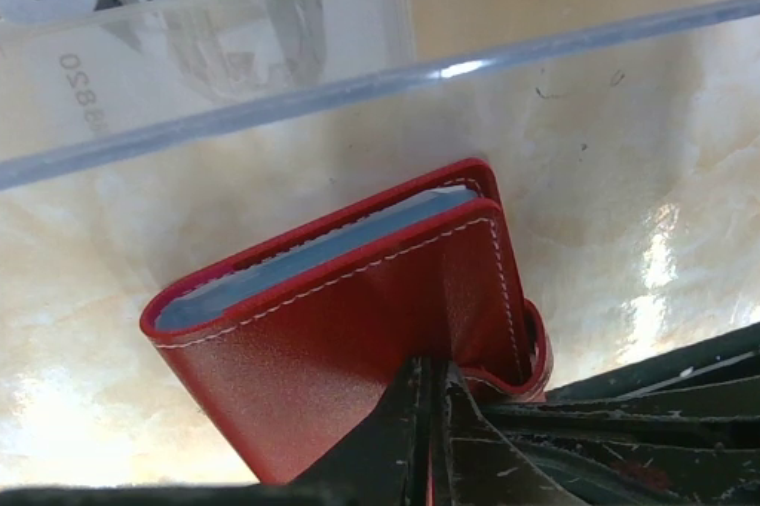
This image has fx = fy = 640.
What's the lateral misalignment of the red wallet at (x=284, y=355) relative to the jaws (mm)? Number only. Count right as positive.
Answer:
-28
